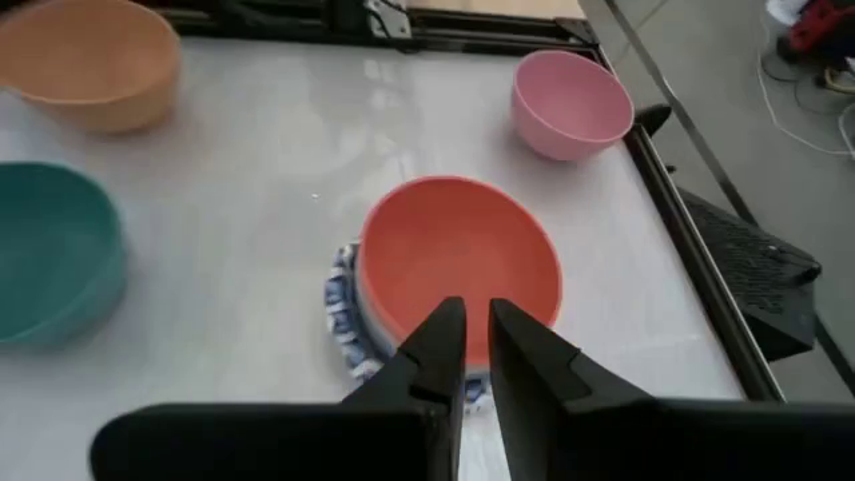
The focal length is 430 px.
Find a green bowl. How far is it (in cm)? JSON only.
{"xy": [60, 226], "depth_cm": 35.7}
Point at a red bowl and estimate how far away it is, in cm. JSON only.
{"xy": [456, 242], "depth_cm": 35.8}
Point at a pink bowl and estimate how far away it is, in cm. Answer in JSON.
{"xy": [571, 104], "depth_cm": 54.9}
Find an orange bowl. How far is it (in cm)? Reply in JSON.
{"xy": [90, 51], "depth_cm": 42.5}
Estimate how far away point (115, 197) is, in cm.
40.7
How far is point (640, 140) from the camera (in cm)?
56.9
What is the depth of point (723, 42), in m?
2.638
